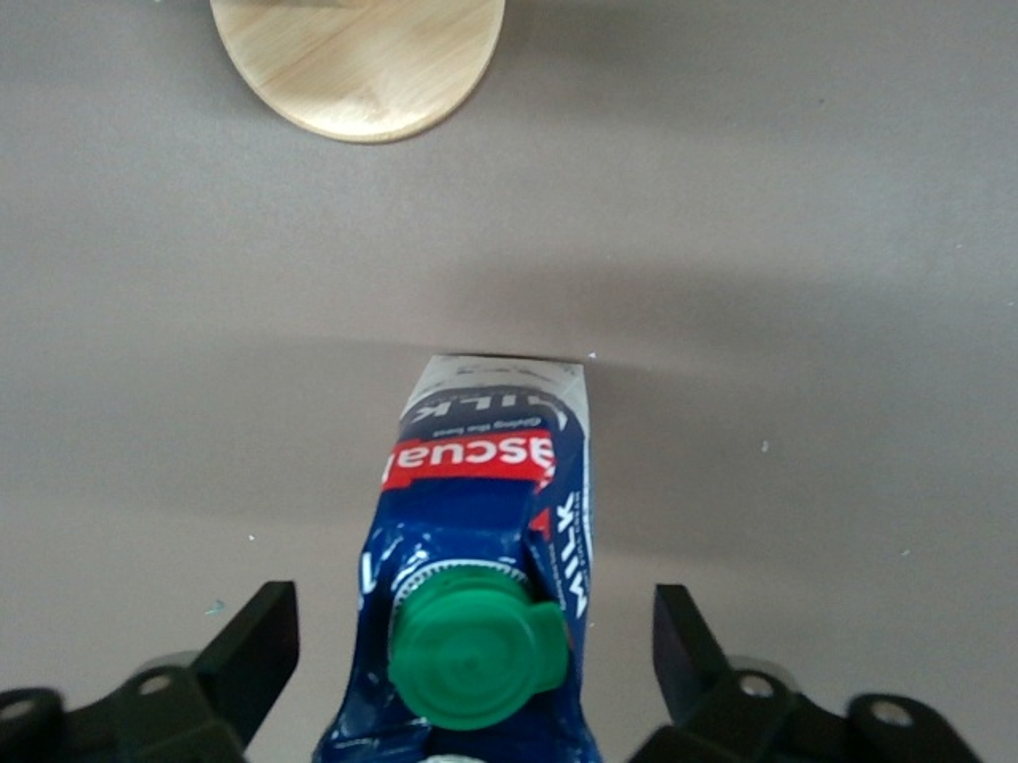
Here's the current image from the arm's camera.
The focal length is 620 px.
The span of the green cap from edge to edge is 3.4 cm.
